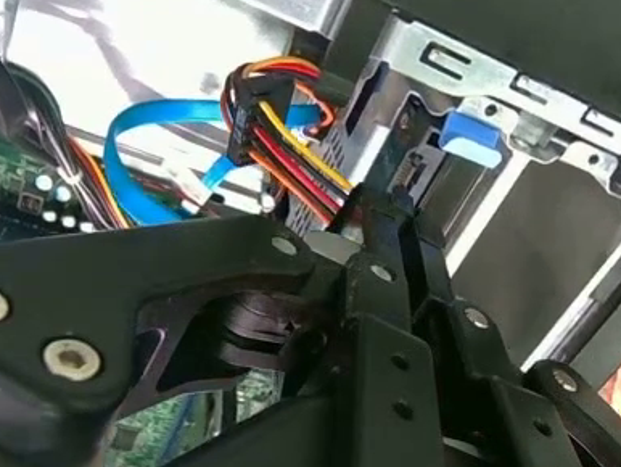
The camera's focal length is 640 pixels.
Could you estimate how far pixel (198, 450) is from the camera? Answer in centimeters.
About 7.2 centimeters.
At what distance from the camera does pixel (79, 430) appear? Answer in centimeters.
About 6.6 centimeters.
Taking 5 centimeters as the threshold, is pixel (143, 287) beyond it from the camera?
Yes.
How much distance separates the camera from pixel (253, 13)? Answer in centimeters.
About 30.6 centimeters.
